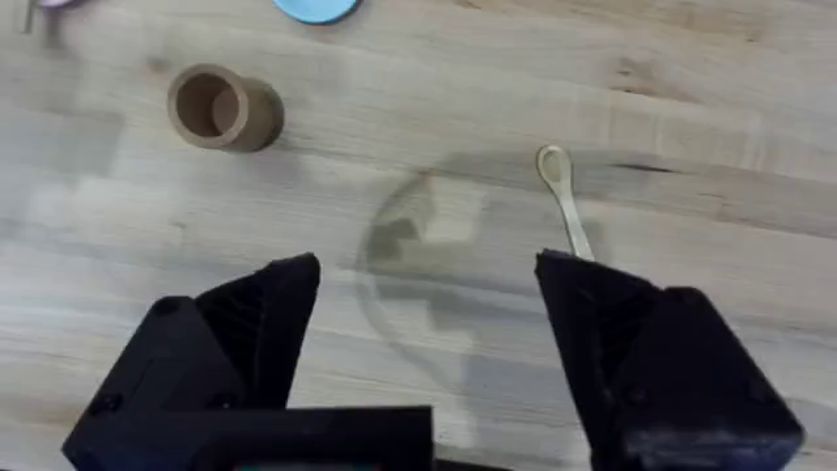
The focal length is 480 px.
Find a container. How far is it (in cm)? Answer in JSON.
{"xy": [224, 107], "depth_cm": 39.3}
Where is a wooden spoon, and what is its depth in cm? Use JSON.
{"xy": [565, 196], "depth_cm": 39.5}
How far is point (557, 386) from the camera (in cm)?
41.4
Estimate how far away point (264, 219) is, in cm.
39.8
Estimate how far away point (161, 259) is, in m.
0.401
